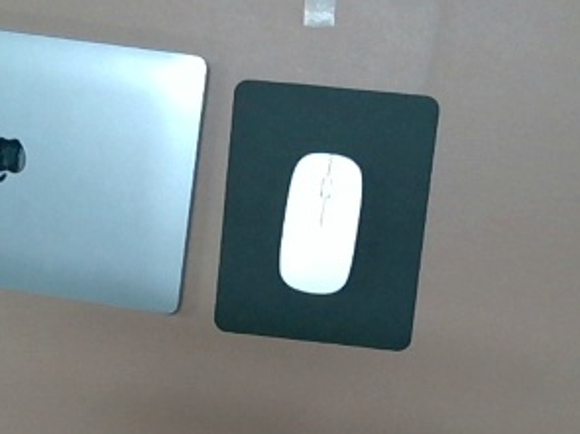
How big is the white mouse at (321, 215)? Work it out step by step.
True size ≈ 11.5 cm
Edge pixels: (311, 293), (330, 153)
Size in the image = √((330 - 311)² + (293 - 153)²) = 141 px
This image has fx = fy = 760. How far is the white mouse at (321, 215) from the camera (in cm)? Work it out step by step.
Depth = focal length · true size / size in the image = 760 · 11.5 / 141 = 62.0 cm
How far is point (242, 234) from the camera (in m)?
0.623
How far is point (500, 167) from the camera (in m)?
0.600
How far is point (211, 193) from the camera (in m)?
0.621
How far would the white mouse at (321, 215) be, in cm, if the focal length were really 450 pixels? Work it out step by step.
Depth = focal length · true size / size in the image = 450 · 11.5 / 141 = 36.7 cm
